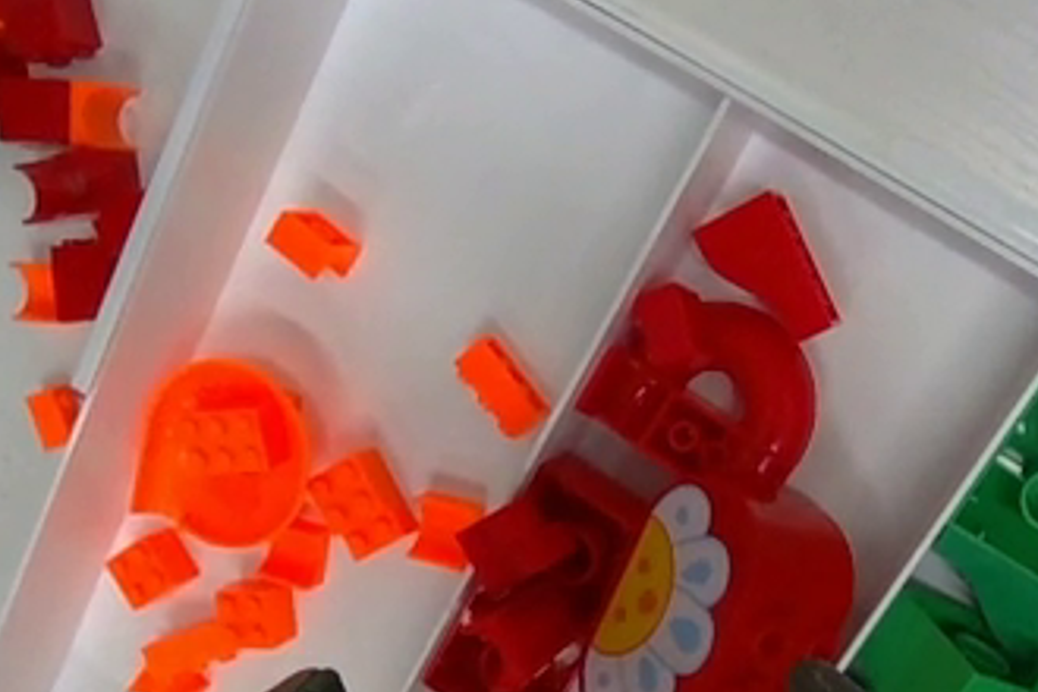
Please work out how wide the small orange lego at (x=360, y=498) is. 1.9 centimeters
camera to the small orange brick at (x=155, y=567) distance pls 32.9 centimeters
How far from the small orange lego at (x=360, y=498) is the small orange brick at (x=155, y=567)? 6.6 centimeters
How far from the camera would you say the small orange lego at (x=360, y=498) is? 30.5 centimeters
